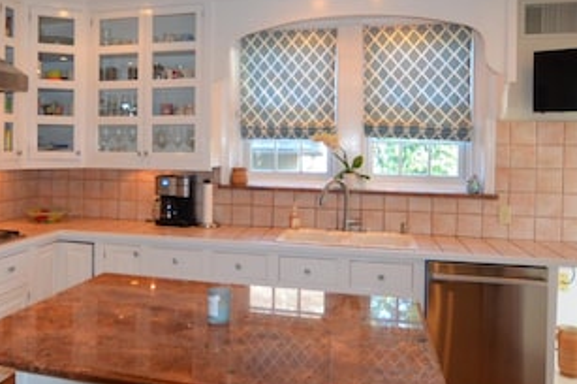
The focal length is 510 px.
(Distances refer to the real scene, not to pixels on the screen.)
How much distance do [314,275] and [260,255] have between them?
1.10ft

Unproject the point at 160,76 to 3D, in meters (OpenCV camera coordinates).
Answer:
(-0.92, -0.83, 3.48)

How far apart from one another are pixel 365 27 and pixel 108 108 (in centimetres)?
190

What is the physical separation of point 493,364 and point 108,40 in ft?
10.4

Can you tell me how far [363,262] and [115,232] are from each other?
1553mm

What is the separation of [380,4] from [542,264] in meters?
1.71

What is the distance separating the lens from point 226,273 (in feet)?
10.4

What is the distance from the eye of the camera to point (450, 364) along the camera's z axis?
10.1 feet

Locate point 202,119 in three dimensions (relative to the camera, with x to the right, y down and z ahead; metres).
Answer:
(-0.61, -0.50, 3.43)

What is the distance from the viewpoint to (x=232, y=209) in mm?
3702

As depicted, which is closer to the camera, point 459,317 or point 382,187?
point 459,317

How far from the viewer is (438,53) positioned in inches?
137

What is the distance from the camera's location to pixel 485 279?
9.81ft

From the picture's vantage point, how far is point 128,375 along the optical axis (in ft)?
4.06

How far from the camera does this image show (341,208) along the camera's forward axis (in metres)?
3.61

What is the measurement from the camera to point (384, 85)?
3.53m

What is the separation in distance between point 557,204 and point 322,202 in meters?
1.40

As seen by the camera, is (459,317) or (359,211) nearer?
(459,317)

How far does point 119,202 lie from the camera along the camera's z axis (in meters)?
3.81

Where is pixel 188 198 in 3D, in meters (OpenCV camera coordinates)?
(-0.71, 0.04, 3.54)
